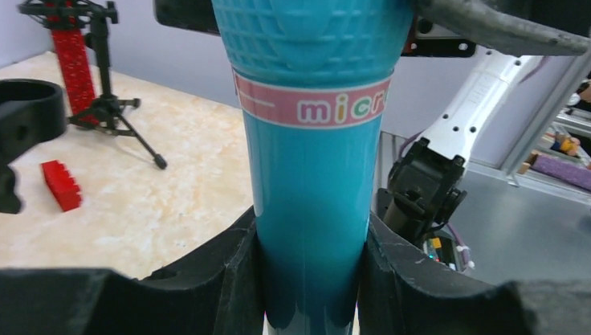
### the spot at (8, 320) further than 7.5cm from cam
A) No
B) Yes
A

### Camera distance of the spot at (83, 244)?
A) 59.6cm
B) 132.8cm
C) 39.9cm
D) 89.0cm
C

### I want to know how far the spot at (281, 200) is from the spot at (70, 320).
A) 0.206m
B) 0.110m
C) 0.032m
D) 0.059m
D

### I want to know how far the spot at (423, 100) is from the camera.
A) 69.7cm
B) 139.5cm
A

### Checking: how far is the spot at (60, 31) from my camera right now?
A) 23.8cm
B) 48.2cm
B

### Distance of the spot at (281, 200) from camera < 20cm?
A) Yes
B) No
A

